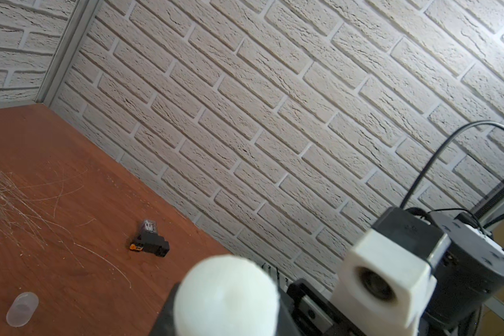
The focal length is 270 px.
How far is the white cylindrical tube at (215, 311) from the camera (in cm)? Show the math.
Actual span ≈ 2.5 cm
Edges: (174, 311), (277, 311)
Apparent span = 277 - 174 = 103 px
Depth = focal length · actual span / apparent span = 270 · 2.5 / 103 = 6.6 cm
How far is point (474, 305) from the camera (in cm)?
18.5
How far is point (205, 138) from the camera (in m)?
0.688
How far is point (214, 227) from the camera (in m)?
0.745
